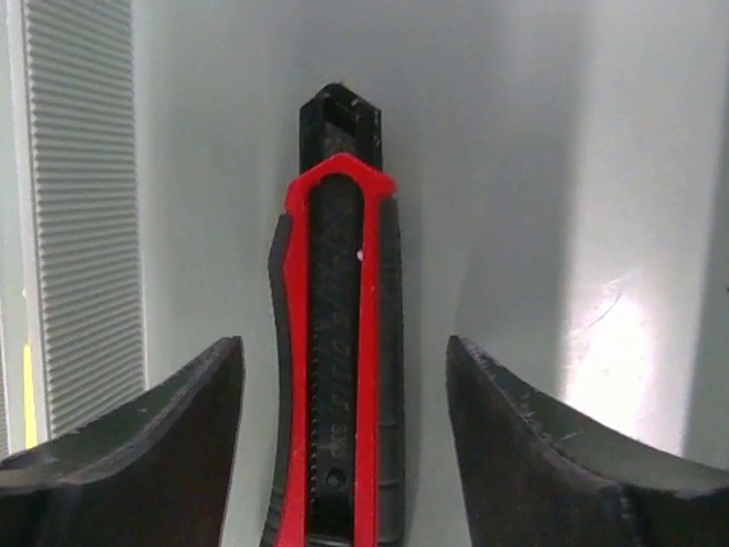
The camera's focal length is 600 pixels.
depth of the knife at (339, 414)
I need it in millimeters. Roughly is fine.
I'd estimate 145mm.
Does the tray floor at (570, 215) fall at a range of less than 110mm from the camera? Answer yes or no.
No
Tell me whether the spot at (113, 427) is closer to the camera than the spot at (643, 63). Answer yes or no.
Yes
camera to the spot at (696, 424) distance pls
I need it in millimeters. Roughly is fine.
It's roughly 143mm from the lens.
